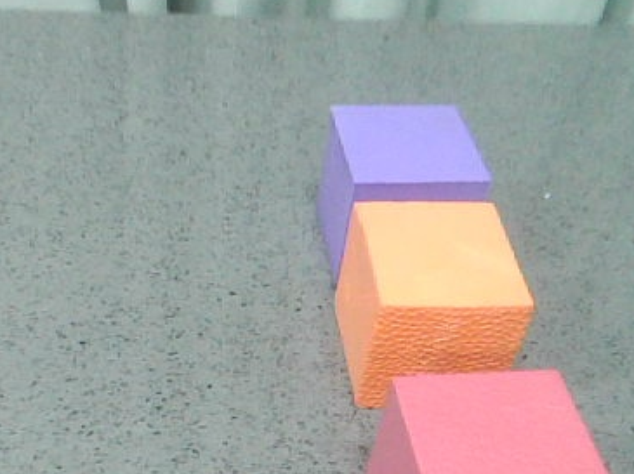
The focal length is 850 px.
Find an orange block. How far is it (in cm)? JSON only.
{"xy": [436, 299], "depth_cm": 31.5}
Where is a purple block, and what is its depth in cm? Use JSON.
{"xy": [389, 151], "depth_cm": 38.1}
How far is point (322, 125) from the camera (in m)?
0.501
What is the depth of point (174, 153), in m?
0.472
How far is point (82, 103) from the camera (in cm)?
50.2
